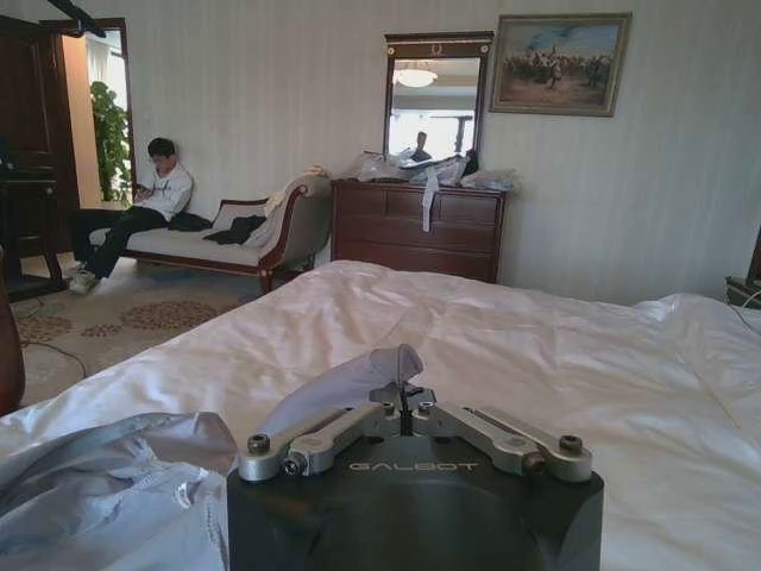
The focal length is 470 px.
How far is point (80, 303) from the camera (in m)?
3.106
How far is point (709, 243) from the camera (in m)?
3.055
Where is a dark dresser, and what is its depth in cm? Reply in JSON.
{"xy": [376, 214], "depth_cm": 318.5}
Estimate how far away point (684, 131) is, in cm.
295.8
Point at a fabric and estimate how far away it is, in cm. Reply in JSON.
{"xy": [173, 189], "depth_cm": 400.9}
